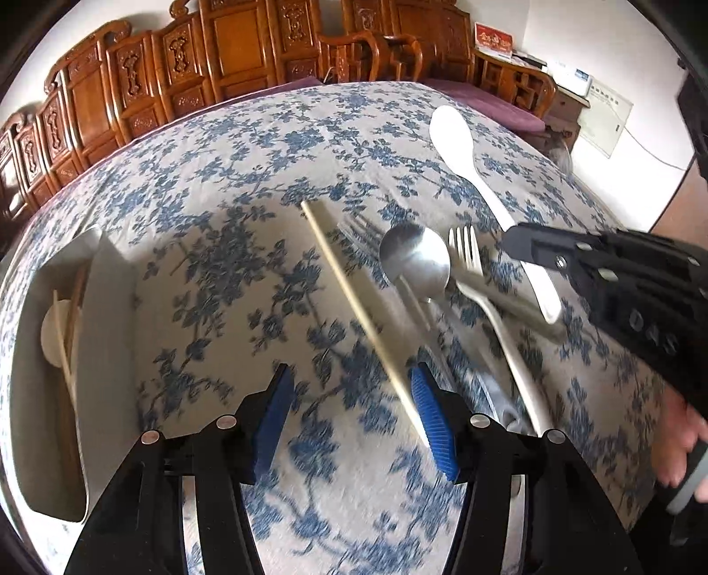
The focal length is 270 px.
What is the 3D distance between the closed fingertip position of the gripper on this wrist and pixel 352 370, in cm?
1.0

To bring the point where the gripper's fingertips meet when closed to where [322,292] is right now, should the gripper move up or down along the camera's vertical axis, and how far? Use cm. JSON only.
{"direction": "up", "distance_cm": 4.0}

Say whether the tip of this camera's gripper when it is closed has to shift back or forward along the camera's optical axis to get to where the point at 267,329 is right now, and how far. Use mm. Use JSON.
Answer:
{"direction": "forward", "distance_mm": 22}

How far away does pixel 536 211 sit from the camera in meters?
0.22

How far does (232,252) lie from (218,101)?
1073 mm

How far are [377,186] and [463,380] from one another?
0.572ft

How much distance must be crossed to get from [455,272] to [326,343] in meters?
0.09

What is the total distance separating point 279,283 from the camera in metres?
0.17

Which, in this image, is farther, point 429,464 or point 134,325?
point 134,325

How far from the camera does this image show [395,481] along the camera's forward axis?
11.0 cm

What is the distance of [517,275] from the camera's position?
0.18 m

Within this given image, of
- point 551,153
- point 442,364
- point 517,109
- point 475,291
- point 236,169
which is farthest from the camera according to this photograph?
point 551,153

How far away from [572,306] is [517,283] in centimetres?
5.5

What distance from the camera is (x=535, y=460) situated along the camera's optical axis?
5.9 cm

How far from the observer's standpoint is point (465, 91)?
77.7 centimetres

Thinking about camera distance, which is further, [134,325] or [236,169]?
[236,169]

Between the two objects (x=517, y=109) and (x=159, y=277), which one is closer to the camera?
(x=159, y=277)

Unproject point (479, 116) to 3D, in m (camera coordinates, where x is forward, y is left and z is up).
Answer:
(0.370, -0.226, 0.333)

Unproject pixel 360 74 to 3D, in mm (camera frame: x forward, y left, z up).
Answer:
(579, -21, 652)

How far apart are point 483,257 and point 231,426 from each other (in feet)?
0.62

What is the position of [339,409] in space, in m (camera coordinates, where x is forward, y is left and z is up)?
(0.129, 0.007, -0.055)

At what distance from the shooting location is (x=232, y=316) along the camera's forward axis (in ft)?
0.51

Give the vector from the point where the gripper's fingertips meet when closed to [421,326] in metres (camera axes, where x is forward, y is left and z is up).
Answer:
(0.024, -0.040, 0.020)

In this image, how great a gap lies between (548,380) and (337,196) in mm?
211

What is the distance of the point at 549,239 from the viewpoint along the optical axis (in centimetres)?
10.0

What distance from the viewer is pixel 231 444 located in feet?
0.23

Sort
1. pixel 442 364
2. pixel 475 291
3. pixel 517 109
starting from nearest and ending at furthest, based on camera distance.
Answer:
1. pixel 442 364
2. pixel 475 291
3. pixel 517 109
